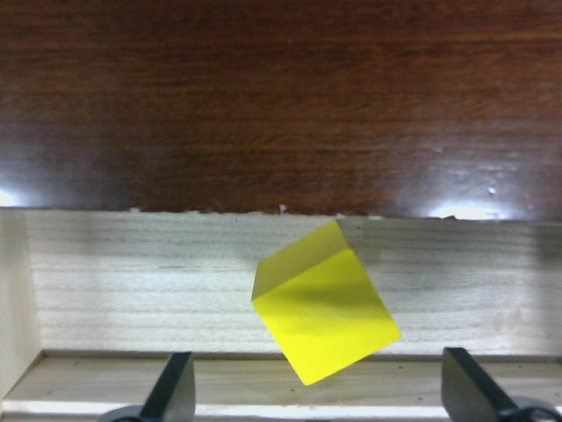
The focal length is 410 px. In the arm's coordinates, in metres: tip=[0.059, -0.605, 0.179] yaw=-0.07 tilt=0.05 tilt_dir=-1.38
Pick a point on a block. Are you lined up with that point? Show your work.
Block: at (325, 312)
Going straight down, the gripper lands at: (311, 335)
Gap right in the image ≈ 0.006 m
Gap up in the image ≈ 0.010 m
Image right, in the arm's axes = (cos(yaw), sin(yaw)) = (cos(-0.07), sin(-0.07)) = (0.998, -0.070)
Image up, in the arm's axes = (-sin(yaw), cos(yaw)) = (0.070, 0.998)
Move = gap right · image right + gap up · image up = 0.006 · (0.998, -0.070) + 0.010 · (0.070, 0.998) = (0.007, 0.010) m
New position = tip + move = (0.059, -0.605) + (0.007, 0.010) = (0.066, -0.595) m
Distance to move = √(0.007² + 0.010²) = 0.012 m
Lined up (within 0.02 m)? 0.012 < 0.02, so yes
